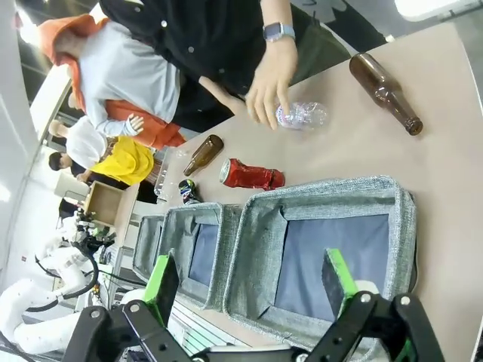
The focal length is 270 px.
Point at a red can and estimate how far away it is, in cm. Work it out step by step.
Pixel: (235, 175)
Edges: (221, 170), (283, 185)
Apparent size = √((283 − 221)² + (185 − 170)²) = 64 px
Real size ≈ 13.1 cm
Depth = focal length × real size ÷ apparent size = 270 × 13.1 ÷ 64 = 55.3 cm
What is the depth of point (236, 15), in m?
0.616
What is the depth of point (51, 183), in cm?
454.0
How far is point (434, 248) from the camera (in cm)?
27.8
